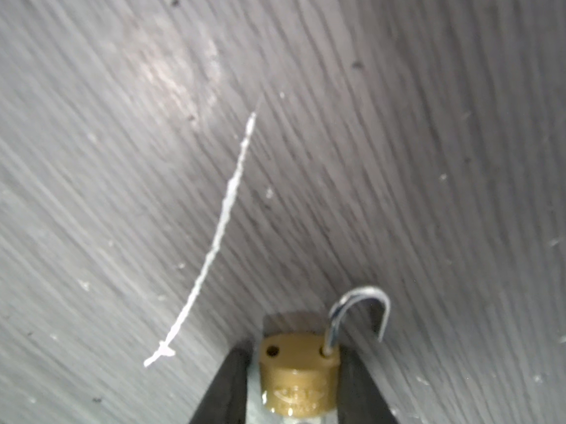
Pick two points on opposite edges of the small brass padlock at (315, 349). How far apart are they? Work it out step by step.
Actual size ~ 3.9 cm
Endpoints: (274, 412), (356, 288)
Size in the image = sqrt((356 - 274)**2 + (412 - 288)**2) = 149 px
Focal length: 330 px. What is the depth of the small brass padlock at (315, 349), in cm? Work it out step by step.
Depth = focal length * actual size / size in the image = 330 * 3.9 / 149 = 8.6 cm
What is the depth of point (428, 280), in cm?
8.1
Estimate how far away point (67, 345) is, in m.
0.093
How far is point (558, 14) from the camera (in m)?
0.055
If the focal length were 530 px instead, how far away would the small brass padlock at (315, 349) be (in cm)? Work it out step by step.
Depth = focal length * actual size / size in the image = 530 * 3.9 / 149 = 13.9 cm
